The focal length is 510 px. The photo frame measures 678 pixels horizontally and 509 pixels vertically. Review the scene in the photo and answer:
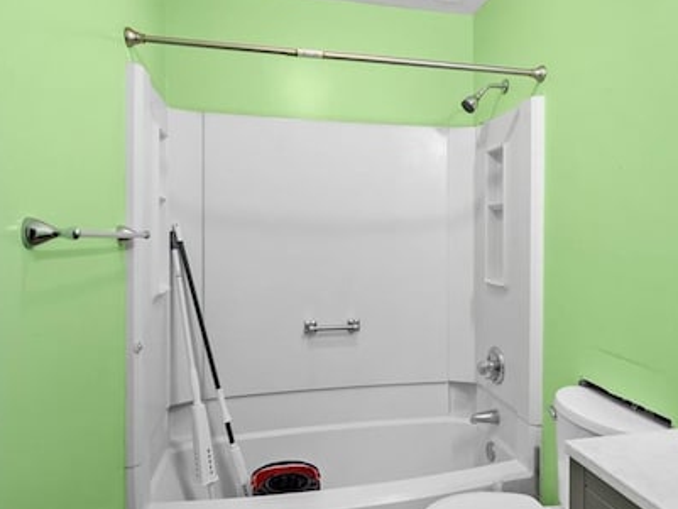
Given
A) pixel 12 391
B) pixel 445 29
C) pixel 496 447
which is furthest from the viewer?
pixel 445 29

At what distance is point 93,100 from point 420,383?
195cm

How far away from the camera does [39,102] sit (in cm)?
111

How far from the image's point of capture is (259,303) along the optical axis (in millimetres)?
2538

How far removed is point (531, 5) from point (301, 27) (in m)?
1.13

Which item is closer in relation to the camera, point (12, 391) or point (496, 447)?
point (12, 391)

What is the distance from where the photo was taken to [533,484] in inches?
75.6

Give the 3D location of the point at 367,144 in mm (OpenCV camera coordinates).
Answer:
(158, -564, 2582)

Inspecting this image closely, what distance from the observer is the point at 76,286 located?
1.34m

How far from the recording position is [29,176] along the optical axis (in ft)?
3.53

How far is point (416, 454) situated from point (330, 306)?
2.85 ft

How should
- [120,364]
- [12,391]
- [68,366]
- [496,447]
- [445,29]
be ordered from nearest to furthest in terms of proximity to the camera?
[12,391], [68,366], [120,364], [496,447], [445,29]

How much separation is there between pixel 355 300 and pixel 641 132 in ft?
5.12

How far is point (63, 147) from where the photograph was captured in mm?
1232

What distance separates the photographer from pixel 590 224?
5.47 feet

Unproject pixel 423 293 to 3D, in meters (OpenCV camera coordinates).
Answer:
(0.46, 0.20, 2.65)

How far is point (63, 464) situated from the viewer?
1248 mm

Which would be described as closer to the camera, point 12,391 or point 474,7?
point 12,391

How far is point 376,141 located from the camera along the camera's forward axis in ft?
8.49

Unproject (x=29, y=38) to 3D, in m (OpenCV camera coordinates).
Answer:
(-0.59, -0.42, 1.05)

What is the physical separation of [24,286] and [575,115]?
1.71m

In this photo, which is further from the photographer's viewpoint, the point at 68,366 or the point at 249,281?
the point at 249,281

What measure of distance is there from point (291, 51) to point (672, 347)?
1.53 metres
